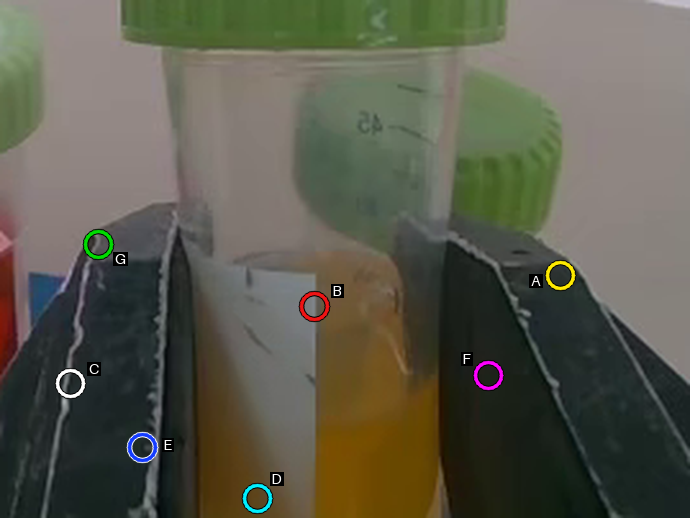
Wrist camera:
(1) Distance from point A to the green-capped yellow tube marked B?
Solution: 19 mm
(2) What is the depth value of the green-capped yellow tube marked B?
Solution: 83 mm
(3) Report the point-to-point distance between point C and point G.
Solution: 20 mm
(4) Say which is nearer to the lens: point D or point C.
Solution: Point C
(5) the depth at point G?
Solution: 85 mm
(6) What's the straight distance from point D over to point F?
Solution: 23 mm
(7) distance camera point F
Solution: 82 mm
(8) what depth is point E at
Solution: 62 mm
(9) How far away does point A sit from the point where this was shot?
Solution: 82 mm
